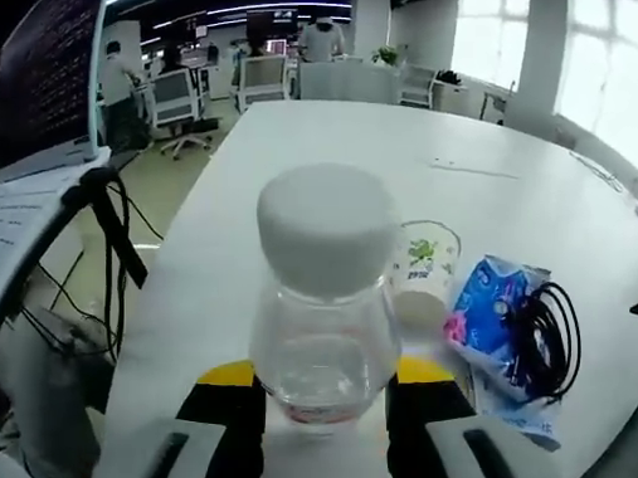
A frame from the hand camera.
**Question:** Tell me the distance from the viewpoint to the surface at 302,375.
**Answer:** 2.9 inches

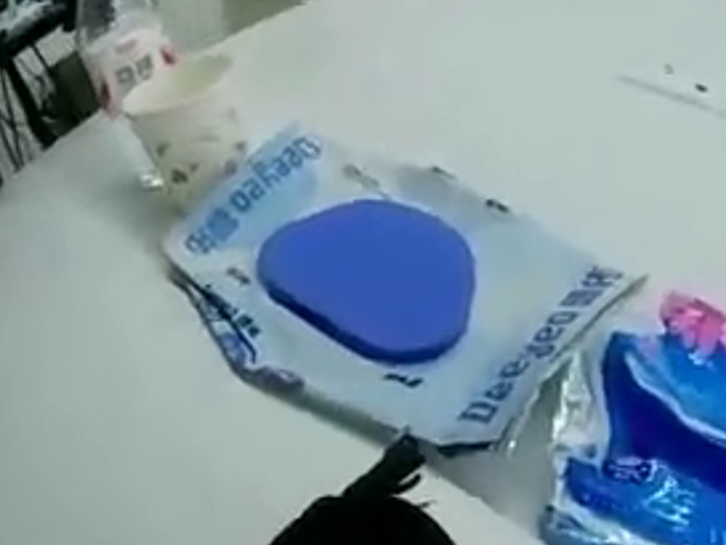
**Question:** Tell me the distance from the viewpoint to the pouch @ 389,293.
**Answer:** 9.1 inches

